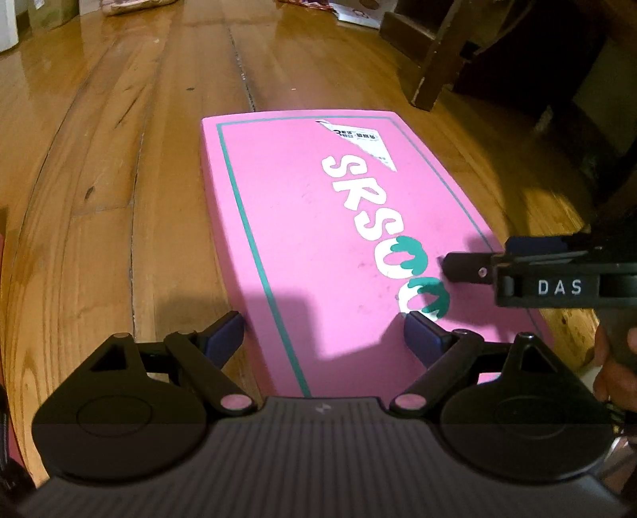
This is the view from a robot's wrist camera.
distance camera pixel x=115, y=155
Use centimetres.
Roughly 24.3 centimeters
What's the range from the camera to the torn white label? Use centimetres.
Roughly 24.2 centimeters
